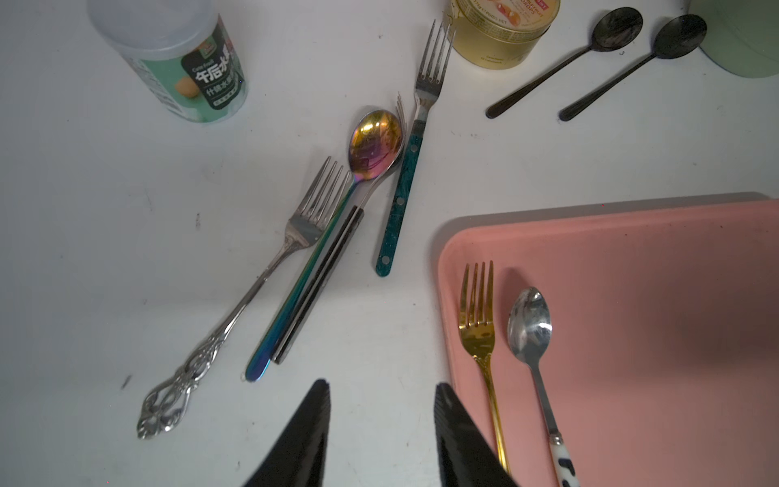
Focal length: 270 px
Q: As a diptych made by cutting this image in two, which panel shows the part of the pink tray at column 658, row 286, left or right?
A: right
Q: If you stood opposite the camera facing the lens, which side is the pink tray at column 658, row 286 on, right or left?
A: left
